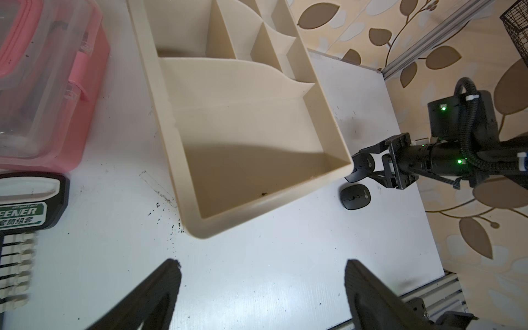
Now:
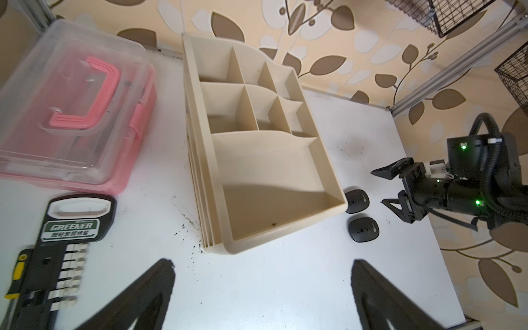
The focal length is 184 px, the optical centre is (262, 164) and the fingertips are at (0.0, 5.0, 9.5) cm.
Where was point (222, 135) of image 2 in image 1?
[178, 61]
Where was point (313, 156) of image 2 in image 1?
[309, 109]
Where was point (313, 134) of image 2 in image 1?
[310, 80]
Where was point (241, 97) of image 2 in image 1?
[211, 16]
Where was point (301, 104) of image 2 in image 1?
[294, 40]
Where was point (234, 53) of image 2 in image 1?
out of view
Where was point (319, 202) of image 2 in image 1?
[318, 164]
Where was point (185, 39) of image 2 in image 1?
out of view
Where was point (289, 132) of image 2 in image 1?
[281, 71]
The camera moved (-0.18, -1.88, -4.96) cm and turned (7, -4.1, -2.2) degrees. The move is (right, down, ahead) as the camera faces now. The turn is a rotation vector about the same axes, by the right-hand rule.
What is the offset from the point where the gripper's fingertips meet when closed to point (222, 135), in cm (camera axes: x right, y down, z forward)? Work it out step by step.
Same point in image 1: (178, 61)
Lens distortion: small
With the camera's turn undone = (178, 61) rotated by (-7, 4.1, 2.2) degrees = (201, 89)
Shift in y = 89 - 135 = -46 px
Pixels from centre = 89 - 164 = -75 px
Depth = (focal length * move down - pixels from centre * move ahead) / shift = (184 * (-1.88) - (-75) * (-4.96)) / (-46) = (-345.92 - 372) / (-46) = -717.92 / (-46) = 15.6 cm
Right of the camera: about -3.4 cm
Down from the camera: about -2.3 cm
From the fingertips = (right, down, depth) - fingertips = (-3.4, -2.3, 15.6) - (0.0, 5.0, 9.5) = (-3.4, -7.3, 6.1) cm
Between the fingers? no
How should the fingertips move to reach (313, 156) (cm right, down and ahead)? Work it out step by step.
Same point in image 1: (309, 109)
Lens distortion: small, but non-square pixels can throw off triangulation
Depth by eye: about 24.5 cm
Right of the camera = (x - centre x) * depth / focal length = (313 - 262) * 24.5 / 184 = 6.8 cm
Down from the camera = (y - centre y) * depth / focal length = (156 - 164) * 24.5 / 184 = -1.1 cm
From the fingertips = (right, down, depth) - fingertips = (6.8, -1.1, 24.5) - (0.0, 5.0, 9.5) = (6.8, -6.1, 15.0) cm
Between the fingers? no
